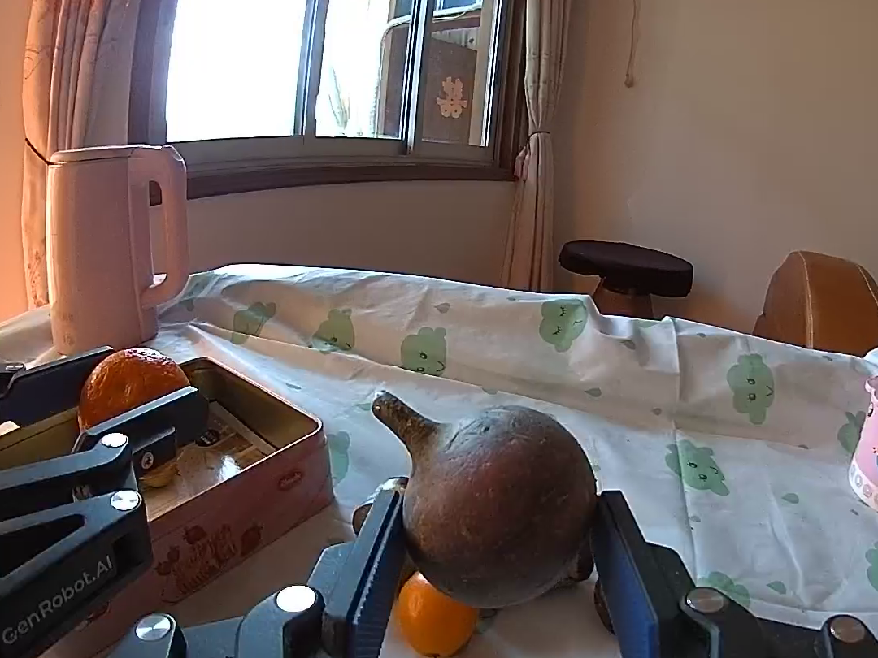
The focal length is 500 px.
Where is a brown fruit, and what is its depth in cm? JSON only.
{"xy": [499, 504], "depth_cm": 9.5}
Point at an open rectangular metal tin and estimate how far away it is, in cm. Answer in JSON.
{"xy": [263, 464], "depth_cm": 21.9}
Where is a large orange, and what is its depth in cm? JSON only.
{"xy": [129, 383], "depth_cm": 13.3}
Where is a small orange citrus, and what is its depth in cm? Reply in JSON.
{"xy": [436, 614], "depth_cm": 18.1}
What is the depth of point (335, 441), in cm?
31.9
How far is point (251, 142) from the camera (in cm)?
121.4
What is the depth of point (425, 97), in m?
1.816
